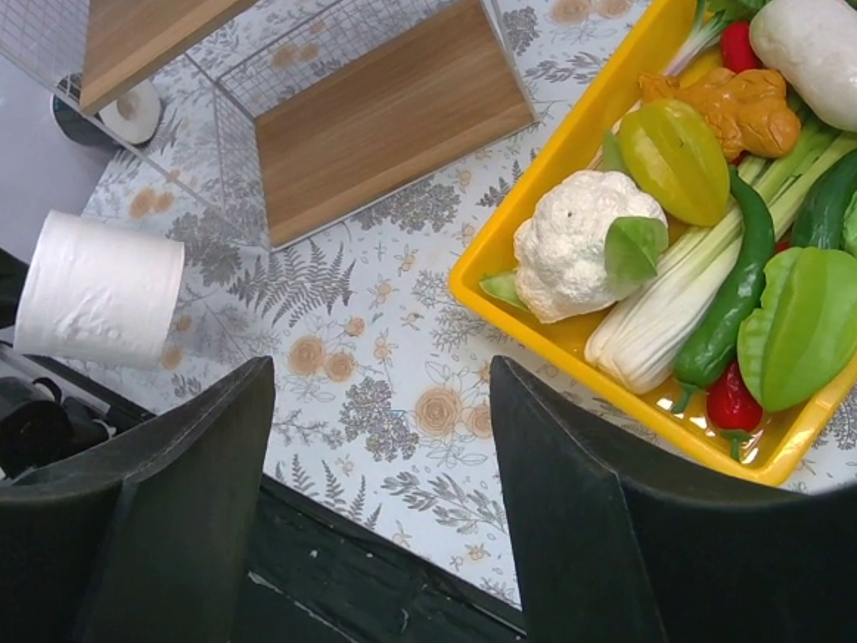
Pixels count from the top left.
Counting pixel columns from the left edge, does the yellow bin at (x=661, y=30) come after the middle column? yes
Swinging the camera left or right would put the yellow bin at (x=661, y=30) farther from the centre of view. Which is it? left
